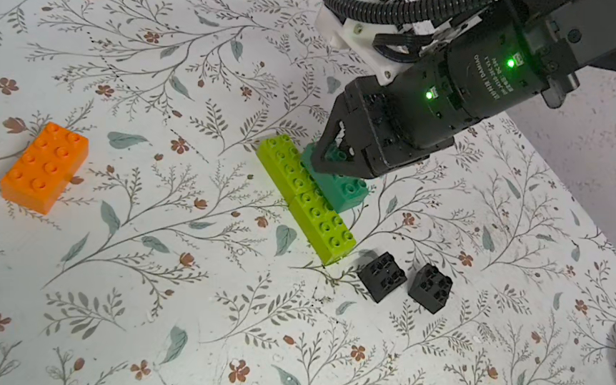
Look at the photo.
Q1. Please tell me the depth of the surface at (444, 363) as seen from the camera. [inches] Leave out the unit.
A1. 16.7

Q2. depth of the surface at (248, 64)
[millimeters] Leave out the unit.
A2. 551

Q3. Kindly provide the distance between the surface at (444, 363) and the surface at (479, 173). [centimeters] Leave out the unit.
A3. 25.9

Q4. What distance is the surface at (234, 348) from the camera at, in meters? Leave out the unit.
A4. 0.366

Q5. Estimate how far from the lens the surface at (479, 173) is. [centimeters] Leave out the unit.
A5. 59.6

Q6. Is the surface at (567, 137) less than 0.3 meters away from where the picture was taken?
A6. no

